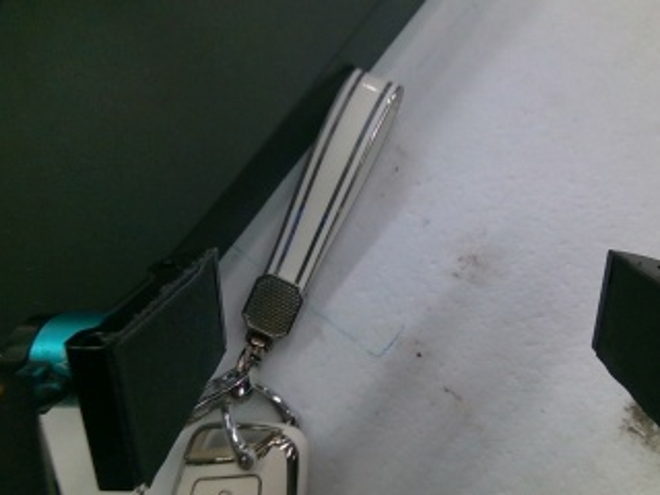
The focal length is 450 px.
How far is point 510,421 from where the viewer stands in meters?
0.14

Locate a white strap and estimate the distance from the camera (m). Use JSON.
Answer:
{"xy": [335, 176], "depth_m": 0.138}

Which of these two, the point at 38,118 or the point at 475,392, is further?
the point at 38,118

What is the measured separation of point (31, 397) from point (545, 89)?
166 millimetres

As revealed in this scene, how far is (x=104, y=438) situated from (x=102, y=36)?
161 millimetres

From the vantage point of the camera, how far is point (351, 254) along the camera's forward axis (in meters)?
0.15

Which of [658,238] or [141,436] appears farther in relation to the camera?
[658,238]

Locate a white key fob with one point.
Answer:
[229,483]

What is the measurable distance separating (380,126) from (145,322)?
9.4 centimetres

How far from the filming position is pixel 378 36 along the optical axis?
0.487 ft

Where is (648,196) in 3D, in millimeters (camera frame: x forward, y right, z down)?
(142, 107, -17)

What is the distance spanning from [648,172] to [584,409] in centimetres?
8.2

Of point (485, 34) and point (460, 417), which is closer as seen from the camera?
point (460, 417)

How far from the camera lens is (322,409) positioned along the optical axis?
0.14 meters

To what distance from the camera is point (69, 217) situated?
162 millimetres

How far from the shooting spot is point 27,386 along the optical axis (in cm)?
6.6

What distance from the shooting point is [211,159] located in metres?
0.16

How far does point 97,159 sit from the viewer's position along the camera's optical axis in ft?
0.54

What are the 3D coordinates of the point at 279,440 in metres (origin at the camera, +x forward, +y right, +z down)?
(0.126, -0.014, 0.054)
